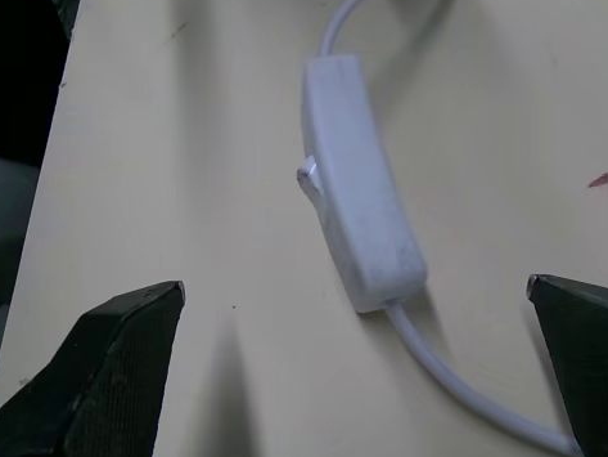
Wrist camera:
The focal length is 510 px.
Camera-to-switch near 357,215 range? 4.4 inches
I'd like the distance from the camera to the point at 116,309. 3.1 inches
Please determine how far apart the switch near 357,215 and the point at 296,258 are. 1.3 inches
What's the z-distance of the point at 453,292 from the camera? 5.0 inches
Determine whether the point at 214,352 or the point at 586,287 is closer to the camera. the point at 586,287
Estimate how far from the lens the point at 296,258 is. 5.5 inches
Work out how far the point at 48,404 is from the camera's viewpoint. 2.3 inches
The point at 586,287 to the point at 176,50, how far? 6.3 inches
